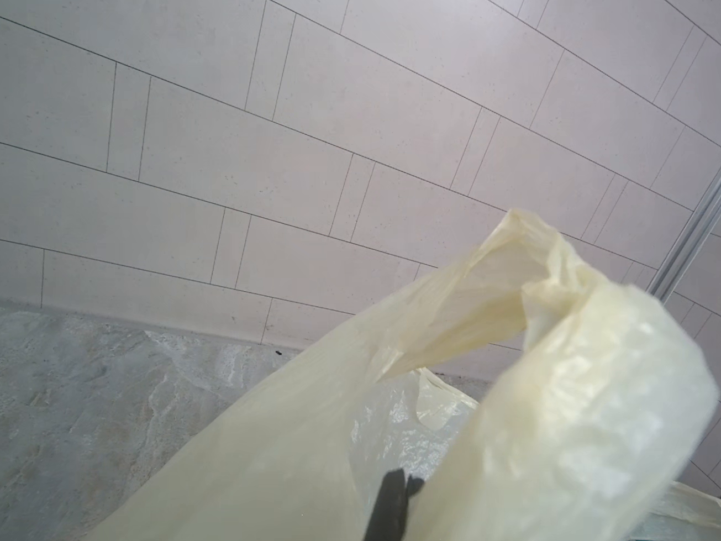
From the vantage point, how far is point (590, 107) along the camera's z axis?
1.976 ft

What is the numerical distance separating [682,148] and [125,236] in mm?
979

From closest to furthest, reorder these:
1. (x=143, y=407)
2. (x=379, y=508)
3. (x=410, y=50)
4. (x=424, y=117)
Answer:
(x=379, y=508), (x=143, y=407), (x=410, y=50), (x=424, y=117)

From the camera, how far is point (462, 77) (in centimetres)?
55.6

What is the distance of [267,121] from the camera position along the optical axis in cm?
54.1

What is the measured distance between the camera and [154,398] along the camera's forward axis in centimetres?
47.4

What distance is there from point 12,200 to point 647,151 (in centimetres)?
100.3

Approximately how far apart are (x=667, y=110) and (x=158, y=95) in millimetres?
834

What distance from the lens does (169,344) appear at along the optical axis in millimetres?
564

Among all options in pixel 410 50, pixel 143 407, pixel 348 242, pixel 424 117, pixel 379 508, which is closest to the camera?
pixel 379 508

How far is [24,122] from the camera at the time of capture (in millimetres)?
502

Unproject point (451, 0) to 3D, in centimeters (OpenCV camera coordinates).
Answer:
(13.2, -35.9, 51.6)

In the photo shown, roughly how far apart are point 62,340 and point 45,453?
175 mm

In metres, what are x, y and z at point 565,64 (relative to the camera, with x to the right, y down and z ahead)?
(0.336, -0.314, 0.570)

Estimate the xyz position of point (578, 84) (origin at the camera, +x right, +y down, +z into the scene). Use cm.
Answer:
(36.9, -29.2, 58.5)

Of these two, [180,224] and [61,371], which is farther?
[180,224]

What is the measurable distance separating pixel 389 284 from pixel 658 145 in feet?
1.877

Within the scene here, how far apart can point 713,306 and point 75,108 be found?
111.7 centimetres

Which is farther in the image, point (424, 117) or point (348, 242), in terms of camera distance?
point (348, 242)

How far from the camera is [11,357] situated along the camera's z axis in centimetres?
47.2

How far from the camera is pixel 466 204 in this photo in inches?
24.85

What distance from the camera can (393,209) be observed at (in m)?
0.613

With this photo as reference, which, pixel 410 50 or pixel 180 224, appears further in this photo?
pixel 180 224
